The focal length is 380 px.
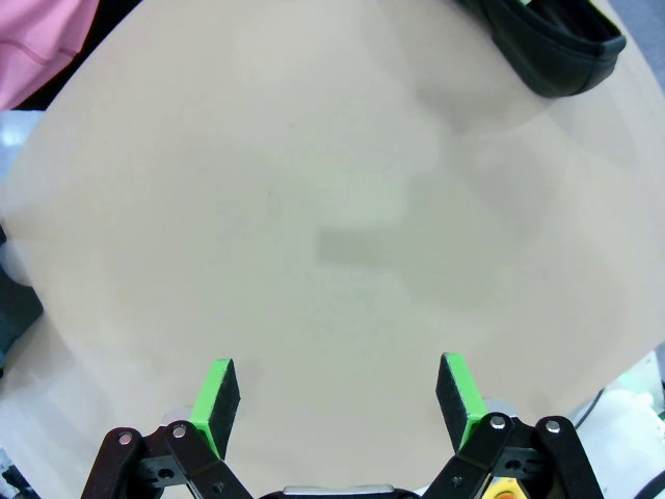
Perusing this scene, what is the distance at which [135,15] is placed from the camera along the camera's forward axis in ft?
0.97

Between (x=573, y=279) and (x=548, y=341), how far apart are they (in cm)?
6.2

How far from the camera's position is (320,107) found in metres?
0.29

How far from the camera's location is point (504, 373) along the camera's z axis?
12.38 inches

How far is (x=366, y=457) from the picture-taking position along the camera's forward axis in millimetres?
353

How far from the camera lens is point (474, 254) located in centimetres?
29.8

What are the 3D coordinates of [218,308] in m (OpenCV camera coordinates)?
(-0.107, 0.047, 0.342)

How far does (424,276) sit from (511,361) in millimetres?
119

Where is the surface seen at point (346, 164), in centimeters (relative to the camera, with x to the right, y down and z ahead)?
(1.1, -7.5, 30.0)

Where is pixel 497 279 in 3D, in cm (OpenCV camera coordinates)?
(14.0, 1.8, 29.9)

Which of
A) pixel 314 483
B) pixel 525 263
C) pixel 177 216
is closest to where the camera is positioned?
pixel 525 263

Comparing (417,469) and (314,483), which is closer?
(417,469)

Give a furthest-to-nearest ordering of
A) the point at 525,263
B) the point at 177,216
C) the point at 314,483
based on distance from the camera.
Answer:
the point at 314,483 → the point at 177,216 → the point at 525,263

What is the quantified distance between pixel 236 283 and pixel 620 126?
1.258 ft

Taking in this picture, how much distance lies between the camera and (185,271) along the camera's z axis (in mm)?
340

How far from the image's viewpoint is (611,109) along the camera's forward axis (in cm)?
25.2

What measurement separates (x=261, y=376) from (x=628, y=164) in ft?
1.32

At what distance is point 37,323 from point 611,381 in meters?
0.70

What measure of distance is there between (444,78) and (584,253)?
0.19 m

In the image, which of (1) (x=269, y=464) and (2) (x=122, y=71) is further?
(1) (x=269, y=464)

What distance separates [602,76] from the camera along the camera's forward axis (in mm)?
190

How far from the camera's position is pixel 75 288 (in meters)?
0.37

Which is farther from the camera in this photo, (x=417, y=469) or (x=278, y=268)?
(x=417, y=469)
